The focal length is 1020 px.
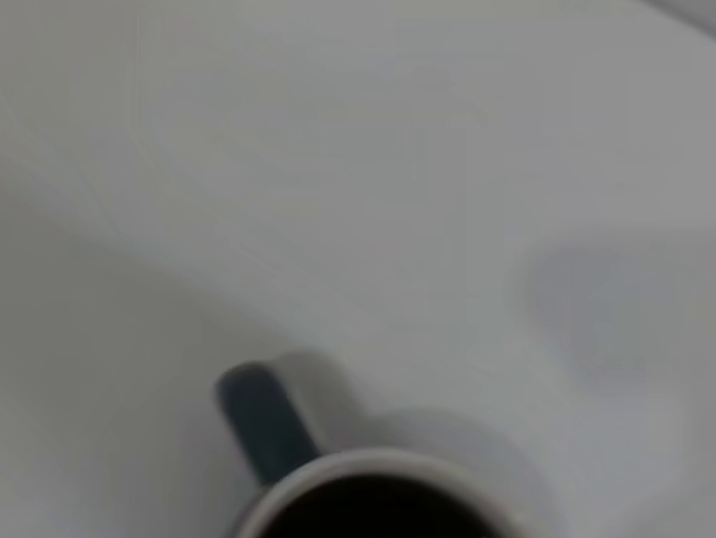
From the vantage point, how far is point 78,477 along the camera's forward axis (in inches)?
12.30

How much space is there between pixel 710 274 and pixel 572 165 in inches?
2.29

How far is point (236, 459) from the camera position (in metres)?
0.32

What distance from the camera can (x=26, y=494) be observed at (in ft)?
1.01

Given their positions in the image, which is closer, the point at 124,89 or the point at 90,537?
the point at 90,537

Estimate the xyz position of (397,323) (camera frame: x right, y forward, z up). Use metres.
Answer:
(0.013, 0.338, -0.018)

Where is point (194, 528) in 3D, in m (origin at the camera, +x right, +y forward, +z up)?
(-0.050, 0.310, -0.080)

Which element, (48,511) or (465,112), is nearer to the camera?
(48,511)

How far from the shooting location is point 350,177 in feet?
1.17

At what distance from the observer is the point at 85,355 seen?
32.6cm

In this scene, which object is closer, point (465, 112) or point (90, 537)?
point (90, 537)

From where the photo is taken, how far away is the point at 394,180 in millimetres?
356

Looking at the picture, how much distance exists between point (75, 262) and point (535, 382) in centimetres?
15.6

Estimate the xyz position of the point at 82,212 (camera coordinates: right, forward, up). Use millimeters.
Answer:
(-93, 342, 19)

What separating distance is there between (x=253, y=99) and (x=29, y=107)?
0.254 ft

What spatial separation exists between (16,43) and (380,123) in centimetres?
13.1

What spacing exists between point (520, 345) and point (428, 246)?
45mm

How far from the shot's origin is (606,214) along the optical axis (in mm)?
358

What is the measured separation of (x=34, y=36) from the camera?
0.36 metres

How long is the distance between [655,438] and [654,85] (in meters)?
0.13

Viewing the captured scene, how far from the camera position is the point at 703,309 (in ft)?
1.14
